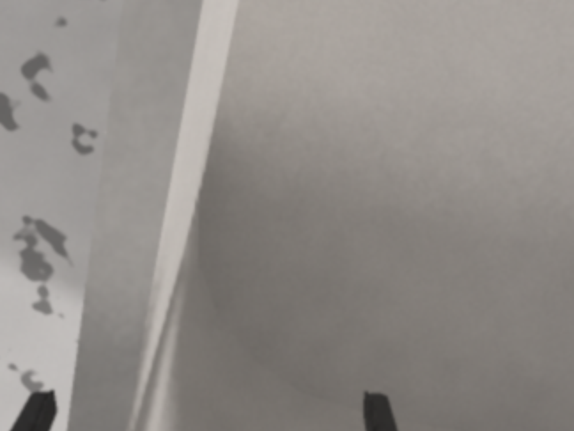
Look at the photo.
What is the depth value of the surface at (273, 215)?
Answer: 12.4 centimetres.
how about the surface at (344, 13), is it farther than 6 centimetres from the camera
Answer: Yep.
Compute the depth of the surface at (486, 263) in camera coordinates.
Answer: 12.9 centimetres.
Measure how far the surface at (273, 215) and the surface at (344, 13) are from each other.
Answer: 4.0 centimetres.
I'd like the distance from the camera to the surface at (514, 91).
Answer: 11.1 centimetres.
